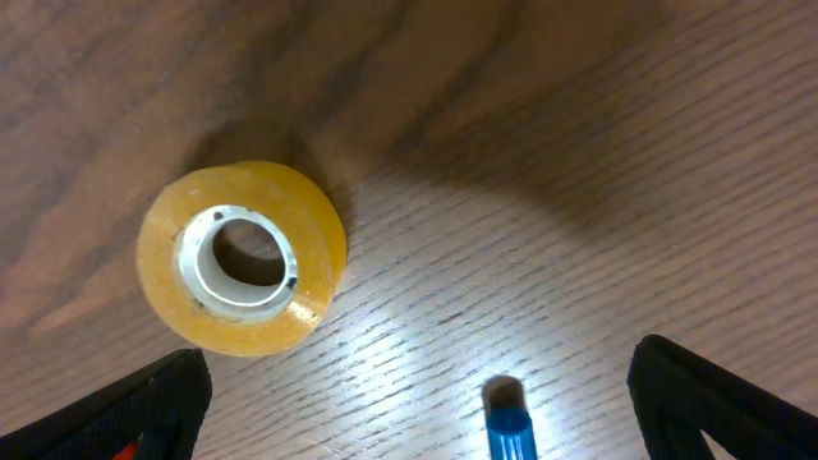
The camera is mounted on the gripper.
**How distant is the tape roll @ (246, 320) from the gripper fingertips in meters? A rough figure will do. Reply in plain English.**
Approximately 0.05 m.

